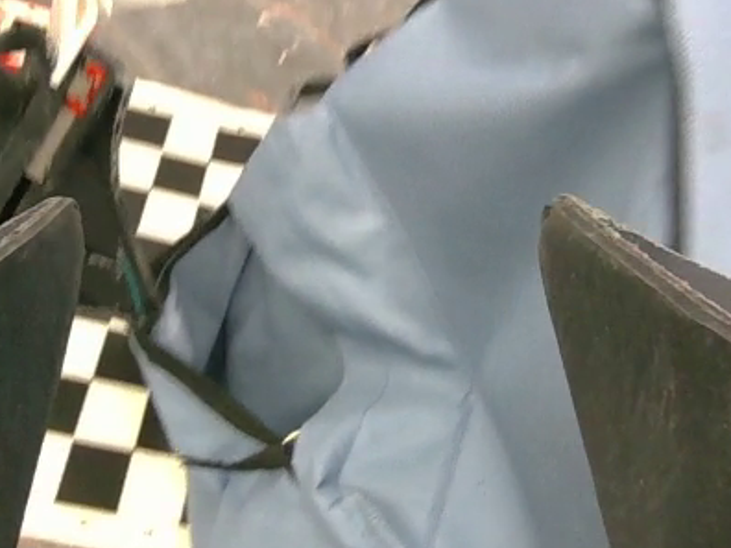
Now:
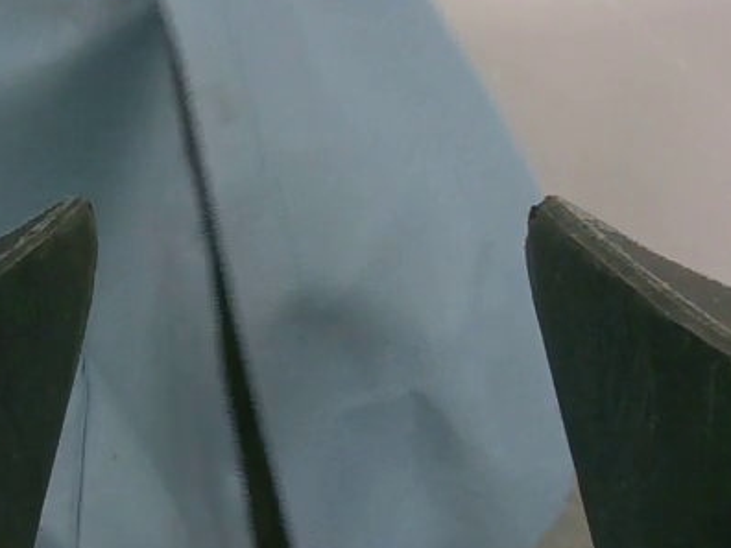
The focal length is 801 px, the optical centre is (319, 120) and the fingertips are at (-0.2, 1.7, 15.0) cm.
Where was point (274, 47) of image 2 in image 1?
out of view
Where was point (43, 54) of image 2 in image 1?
[540, 86]
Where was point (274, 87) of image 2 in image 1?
out of view
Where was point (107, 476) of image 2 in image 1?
[467, 500]
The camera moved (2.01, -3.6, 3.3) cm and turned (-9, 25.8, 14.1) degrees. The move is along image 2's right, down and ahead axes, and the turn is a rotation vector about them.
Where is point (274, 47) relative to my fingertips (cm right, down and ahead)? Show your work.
Same point in image 1: out of view, so can't triangulate
Estimated depth: about 19.6 cm
Right of the camera = (x - centre x) * depth / focal length = (274 - 319) * 19.6 / 801 = -1.1 cm
Down from the camera = (y - centre y) * depth / focal length = (47 - 120) * 19.6 / 801 = -1.8 cm
Offset = (right, down, depth) - fingertips = (-1.1, -1.8, 19.6) - (-0.2, 1.7, 15.0) = (-0.9, -3.5, 4.6) cm
Between the fingers? no
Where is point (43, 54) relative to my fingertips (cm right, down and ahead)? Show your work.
Same point in image 1: (540, 86)
Lens distortion: small
Without the rotation = (540, 86) rotated by (9, -25.8, -14.1) degrees = (145, -50)
Shift in y = -50 - 54 = -104 px
Pixels from centre = -50 - 120 = -170 px
Depth = (focal length * move down - pixels from centre * move ahead) / shift = (801 * (-3.6) - (-170) * 3.3) / (-104) = (-2883.6 - (-561)) / (-104) = -2322.6 / (-104) = 22.3 cm
Right of the camera = (x - centre x) * depth / focal length = (43 - 319) * 22.3 / 801 = -7.7 cm
Down from the camera = (y - centre y) * depth / focal length = (54 - 120) * 22.3 / 801 = -1.8 cm
Offset = (right, down, depth) - fingertips = (-7.7, -1.8, 22.3) - (-0.2, 1.7, 15.0) = (-7.5, -3.5, 7.3) cm
Between the fingers? no
